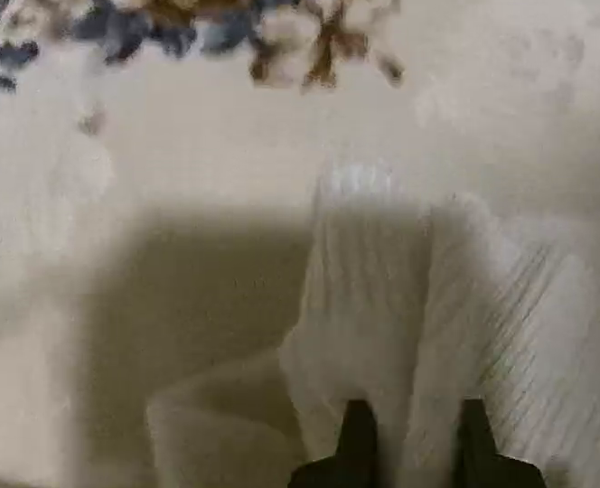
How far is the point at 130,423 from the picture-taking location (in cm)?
14.9

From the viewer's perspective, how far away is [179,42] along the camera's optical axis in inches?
8.09

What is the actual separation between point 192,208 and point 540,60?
6.47 inches

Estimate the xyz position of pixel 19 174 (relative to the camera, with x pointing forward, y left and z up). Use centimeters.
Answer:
(17.4, 9.8, 2.4)

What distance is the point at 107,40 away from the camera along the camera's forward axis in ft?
0.66

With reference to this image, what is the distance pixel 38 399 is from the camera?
5.68 inches

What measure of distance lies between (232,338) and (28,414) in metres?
0.07

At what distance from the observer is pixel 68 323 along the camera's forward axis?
0.513 ft

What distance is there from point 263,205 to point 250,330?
4.2cm

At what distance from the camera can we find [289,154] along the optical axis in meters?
0.19

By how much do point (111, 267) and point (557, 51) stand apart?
0.21 meters

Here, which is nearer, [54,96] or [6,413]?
[6,413]

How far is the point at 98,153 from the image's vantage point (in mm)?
182

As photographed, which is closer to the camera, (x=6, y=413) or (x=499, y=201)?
(x=6, y=413)

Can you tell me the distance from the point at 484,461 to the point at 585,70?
20.7 cm

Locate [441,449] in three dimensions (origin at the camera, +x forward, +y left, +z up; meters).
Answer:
(0.103, -0.027, -0.041)

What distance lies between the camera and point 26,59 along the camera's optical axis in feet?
0.63

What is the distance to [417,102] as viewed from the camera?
0.21 meters

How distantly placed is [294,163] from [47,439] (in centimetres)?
12.0

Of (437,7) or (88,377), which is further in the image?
(437,7)

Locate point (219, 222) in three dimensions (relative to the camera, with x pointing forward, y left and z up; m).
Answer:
(0.179, 0.026, 0.007)
